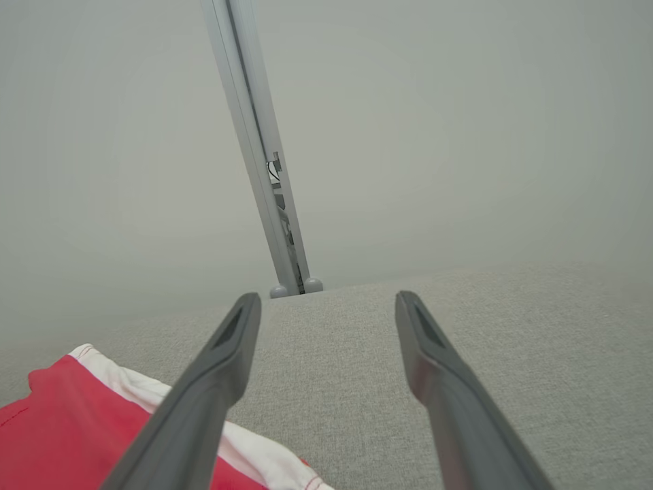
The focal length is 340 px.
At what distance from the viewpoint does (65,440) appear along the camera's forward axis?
22.2 centimetres

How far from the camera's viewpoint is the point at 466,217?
2.166 feet

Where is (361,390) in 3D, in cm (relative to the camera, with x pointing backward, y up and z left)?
(-23.5, -10.5, -2.5)

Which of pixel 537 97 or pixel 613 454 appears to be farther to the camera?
pixel 537 97

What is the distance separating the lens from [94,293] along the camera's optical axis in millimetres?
703

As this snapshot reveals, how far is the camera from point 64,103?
569 mm

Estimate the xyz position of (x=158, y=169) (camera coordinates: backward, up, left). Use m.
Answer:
(-0.613, 0.137, 0.306)

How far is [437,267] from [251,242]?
38.5 centimetres

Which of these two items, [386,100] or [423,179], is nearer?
[386,100]

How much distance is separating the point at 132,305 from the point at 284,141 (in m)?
0.48

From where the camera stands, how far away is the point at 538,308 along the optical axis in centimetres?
30.2

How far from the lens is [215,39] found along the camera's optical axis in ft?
1.78

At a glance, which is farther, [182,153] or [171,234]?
[171,234]

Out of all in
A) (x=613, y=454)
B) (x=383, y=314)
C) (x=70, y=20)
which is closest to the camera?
(x=613, y=454)

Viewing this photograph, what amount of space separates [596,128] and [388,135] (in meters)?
0.37

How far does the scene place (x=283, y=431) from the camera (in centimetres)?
21.0

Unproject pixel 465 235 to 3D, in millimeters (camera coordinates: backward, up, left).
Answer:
(-673, 19, -275)

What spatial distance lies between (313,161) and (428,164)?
0.684 feet

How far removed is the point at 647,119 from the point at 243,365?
812 millimetres

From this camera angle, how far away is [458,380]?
0.233ft

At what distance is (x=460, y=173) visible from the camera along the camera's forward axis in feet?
2.06

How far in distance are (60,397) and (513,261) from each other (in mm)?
751

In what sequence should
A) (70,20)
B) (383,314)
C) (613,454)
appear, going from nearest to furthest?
1. (613,454)
2. (383,314)
3. (70,20)
